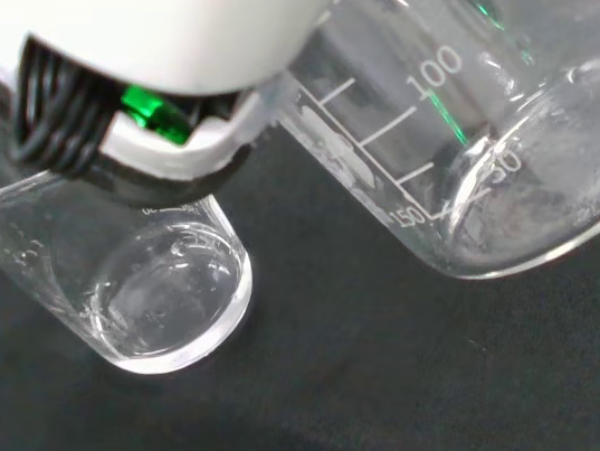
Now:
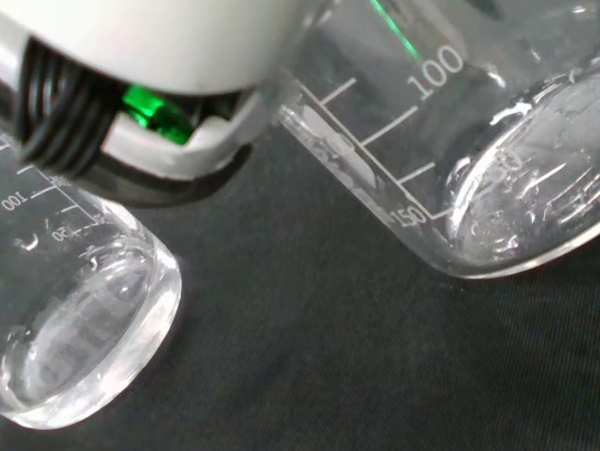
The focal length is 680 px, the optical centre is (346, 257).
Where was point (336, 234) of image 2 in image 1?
[387, 269]
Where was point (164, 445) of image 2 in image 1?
[252, 410]
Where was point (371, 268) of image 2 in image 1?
[416, 307]
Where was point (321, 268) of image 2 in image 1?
[375, 295]
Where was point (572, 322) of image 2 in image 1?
[559, 390]
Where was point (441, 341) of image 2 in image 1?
[470, 381]
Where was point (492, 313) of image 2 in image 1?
[506, 369]
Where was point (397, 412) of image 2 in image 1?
[438, 424]
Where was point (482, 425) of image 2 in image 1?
[496, 446]
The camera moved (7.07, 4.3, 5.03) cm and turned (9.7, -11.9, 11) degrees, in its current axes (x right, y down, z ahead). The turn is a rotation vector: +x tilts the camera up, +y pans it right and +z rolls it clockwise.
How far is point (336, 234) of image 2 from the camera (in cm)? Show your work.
Match in image 1: (387, 269)
Lens distortion: small
Without the rotation = (387, 269) rotated by (-9.7, 11.9, -11) degrees = (547, 365)
Parallax in x = 547 - 336 = 211 px
Pixels from centre = 547 - 346 = 201 px
Depth = (focal length * move right - pixels from centre * move ahead) / parallax = (680 * 7.07 - 201 * 5.03) / 211 = (4807.6 - 1011.03) / 211 = 3796.57 / 211 = 18.0 cm
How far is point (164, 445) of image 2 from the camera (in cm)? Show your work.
Match in image 1: (252, 410)
Lens distortion: small
Without the rotation = (252, 410) rotated by (-9.7, 11.9, -11) degrees = (436, 538)
Parallax in x = 436 - 164 = 272 px
Pixels from centre = 436 - 346 = 90 px
Depth = (focal length * move right - pixels from centre * move ahead) / parallax = (680 * 7.07 - 90 * 5.03) / 272 = (4807.6 - 452.7) / 272 = 4354.9 / 272 = 16.0 cm
